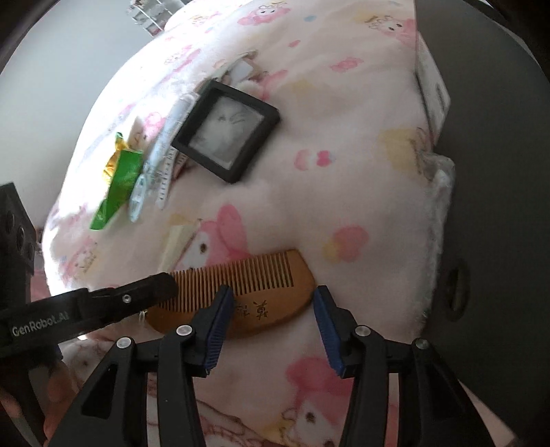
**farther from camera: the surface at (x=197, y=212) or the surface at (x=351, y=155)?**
The surface at (x=197, y=212)

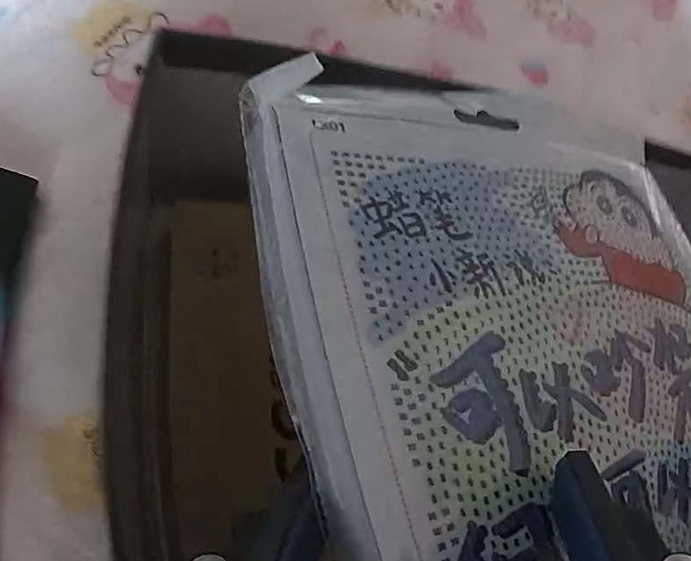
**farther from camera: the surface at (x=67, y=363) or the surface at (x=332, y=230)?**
The surface at (x=67, y=363)

